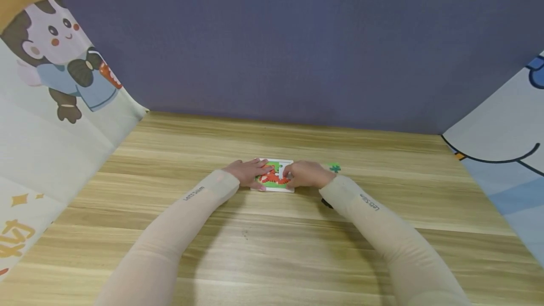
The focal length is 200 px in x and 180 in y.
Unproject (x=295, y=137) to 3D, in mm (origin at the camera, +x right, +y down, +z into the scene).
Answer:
(79, -53, 618)

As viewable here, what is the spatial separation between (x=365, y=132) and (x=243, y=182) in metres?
0.452

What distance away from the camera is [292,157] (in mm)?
568

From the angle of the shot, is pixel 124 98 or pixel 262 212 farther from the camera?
pixel 124 98

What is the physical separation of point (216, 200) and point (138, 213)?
0.685 feet

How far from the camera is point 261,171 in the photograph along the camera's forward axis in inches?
19.79

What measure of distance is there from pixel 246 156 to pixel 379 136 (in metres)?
0.439

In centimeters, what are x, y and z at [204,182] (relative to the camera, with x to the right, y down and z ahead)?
(-12.2, 6.2, 37.4)

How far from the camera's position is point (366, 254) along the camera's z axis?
1.305 ft

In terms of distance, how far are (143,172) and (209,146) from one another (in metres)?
0.181

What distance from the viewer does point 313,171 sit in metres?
0.420

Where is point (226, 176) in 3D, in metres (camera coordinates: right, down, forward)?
(-0.085, 0.051, 0.388)

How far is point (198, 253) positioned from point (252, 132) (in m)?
0.385

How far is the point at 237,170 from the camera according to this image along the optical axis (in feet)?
1.446

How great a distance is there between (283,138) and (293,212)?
259 millimetres

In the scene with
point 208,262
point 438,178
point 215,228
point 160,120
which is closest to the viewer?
point 208,262

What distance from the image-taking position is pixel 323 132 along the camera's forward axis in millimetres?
637

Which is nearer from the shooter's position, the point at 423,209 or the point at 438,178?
the point at 423,209

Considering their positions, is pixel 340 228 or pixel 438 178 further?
pixel 438 178

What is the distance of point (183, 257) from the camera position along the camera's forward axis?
373mm

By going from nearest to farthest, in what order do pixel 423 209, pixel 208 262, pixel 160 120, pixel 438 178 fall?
pixel 208 262
pixel 423 209
pixel 438 178
pixel 160 120

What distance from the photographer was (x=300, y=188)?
0.493 m

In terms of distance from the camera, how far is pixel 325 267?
1.238 feet
